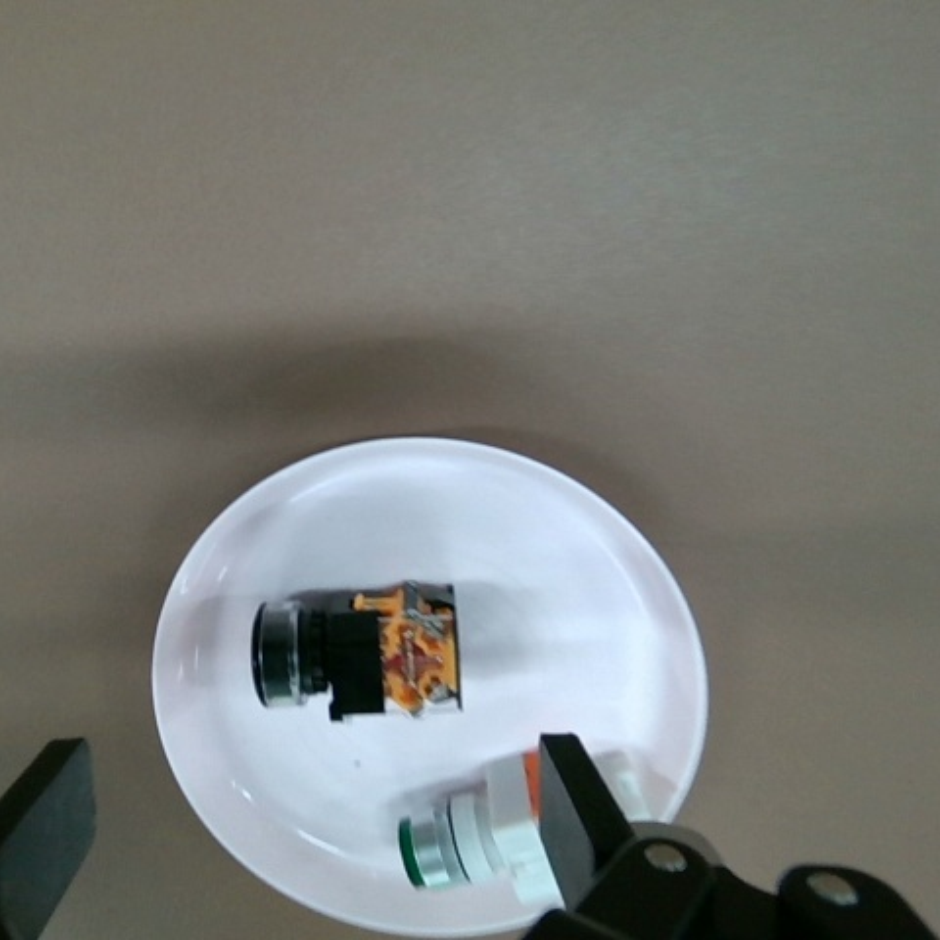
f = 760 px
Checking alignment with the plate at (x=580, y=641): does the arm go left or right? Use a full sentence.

To center on the plate at (x=580, y=641), the arm must translate right.

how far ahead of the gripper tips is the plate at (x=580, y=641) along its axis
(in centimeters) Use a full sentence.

Moving straight along its axis, the tool tip reaches the level of the plate at (x=580, y=641) after 9.3 centimetres.

